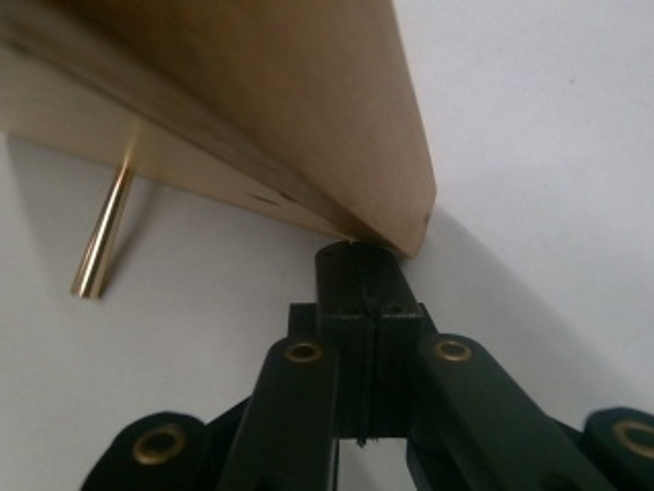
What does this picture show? It shows a black gripper by the corner of a brown, wooden-looking block that has a shiny gold-coloured rod sticking out of it, over a pale surface.
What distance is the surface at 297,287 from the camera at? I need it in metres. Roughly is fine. From the lens, the surface at 297,287 is about 0.13m away.
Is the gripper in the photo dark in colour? Yes, the gripper is black or very dark.
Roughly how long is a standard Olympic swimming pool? A standard Olympic swimming pool is 50 metres long.
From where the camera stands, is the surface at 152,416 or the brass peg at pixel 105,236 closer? Of the surface at 152,416 and the brass peg at pixel 105,236, the one in front from the camera's view is the surface at 152,416.
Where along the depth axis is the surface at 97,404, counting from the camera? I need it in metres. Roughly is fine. The z-distance from the camera to the surface at 97,404 is 0.12m.
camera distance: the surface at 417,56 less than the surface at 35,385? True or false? false
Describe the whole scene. A dark gripper with brass-coloured rings at its joints reaches up from the bottom of the view, with its fingers closed together near the corner of a brown, wooden-looking block. A shiny gold-coloured rod sticks out from the block on the left. Everything is set against a plain, pale surface with soft shadows.
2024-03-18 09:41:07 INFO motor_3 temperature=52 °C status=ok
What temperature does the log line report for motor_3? 52 °C
